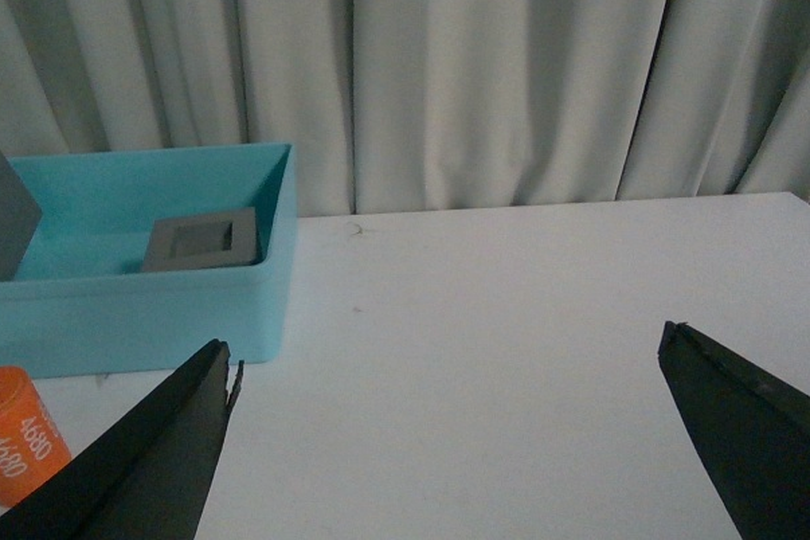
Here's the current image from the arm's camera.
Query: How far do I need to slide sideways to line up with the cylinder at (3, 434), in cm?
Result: left: 23.1 cm
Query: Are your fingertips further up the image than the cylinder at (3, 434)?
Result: yes
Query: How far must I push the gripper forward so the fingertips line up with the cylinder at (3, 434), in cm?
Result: 13.1 cm
